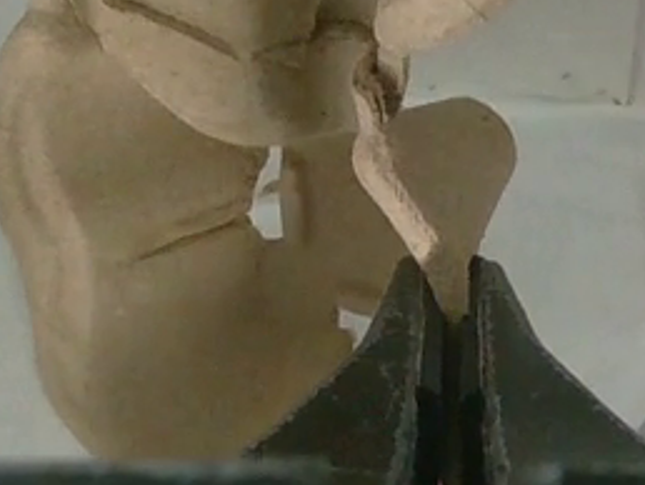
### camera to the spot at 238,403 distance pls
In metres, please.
0.202 m.

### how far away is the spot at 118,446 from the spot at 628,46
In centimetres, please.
16.5 cm.

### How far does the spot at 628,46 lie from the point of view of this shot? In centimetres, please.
25.9 cm.

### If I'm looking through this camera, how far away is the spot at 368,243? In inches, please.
7.5 in.

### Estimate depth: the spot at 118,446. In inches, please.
7.7 in.

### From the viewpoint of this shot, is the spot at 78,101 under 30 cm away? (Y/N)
Y.

